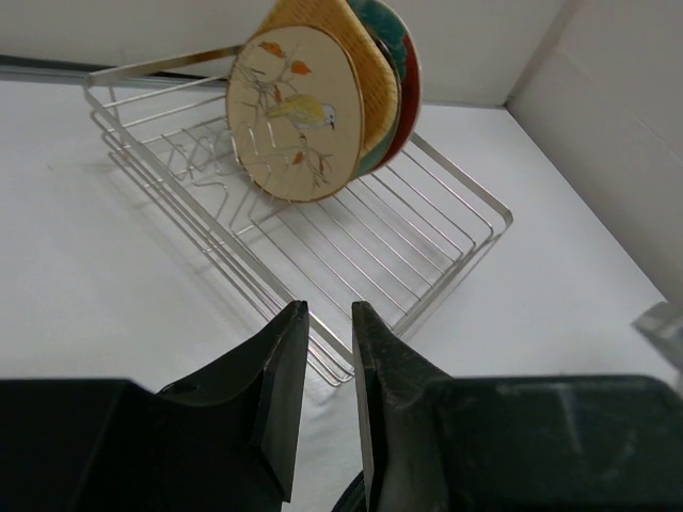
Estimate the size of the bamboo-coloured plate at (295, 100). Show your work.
True size ~ 19.1 cm
Edges: (275, 29), (316, 199)
Size in the image = sqrt((316 - 275)**2 + (199 - 29)**2) = 175 px
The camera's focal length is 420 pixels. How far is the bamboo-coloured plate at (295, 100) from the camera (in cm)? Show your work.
Distance = focal length * true size / size in the image = 420 * 19.1 / 175 = 45.8 cm
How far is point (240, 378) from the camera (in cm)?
8.0
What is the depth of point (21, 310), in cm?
36.4
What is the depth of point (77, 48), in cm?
55.6
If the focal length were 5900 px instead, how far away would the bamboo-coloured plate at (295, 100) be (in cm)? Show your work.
Distance = focal length * true size / size in the image = 5900 * 19.1 / 175 = 643.9 cm
